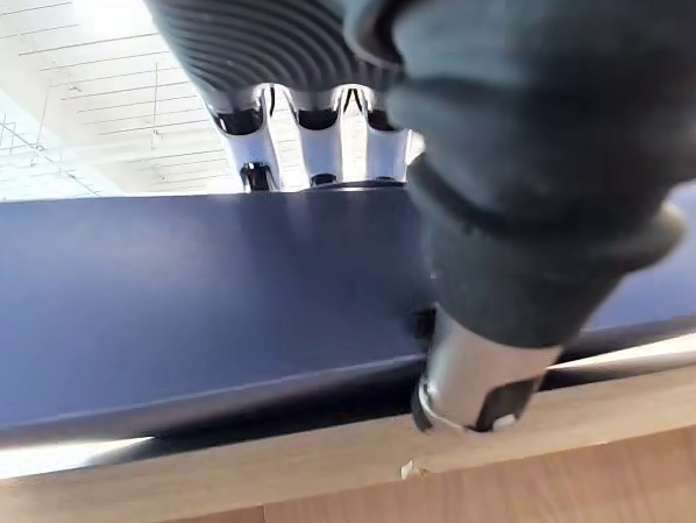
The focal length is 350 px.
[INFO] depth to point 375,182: 117 millimetres.
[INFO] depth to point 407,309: 90 millimetres.
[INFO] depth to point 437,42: 49 millimetres.
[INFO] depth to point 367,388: 84 millimetres.
